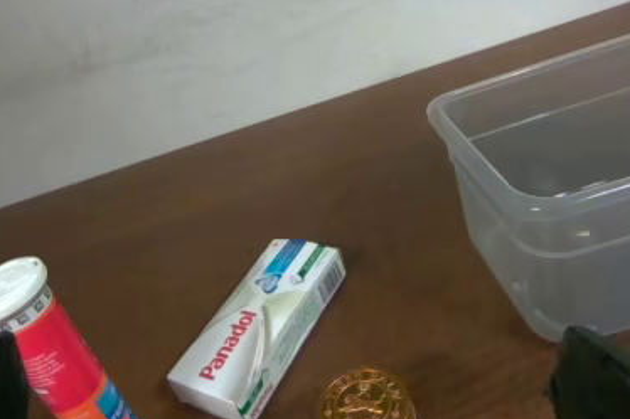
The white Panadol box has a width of five centimetres.
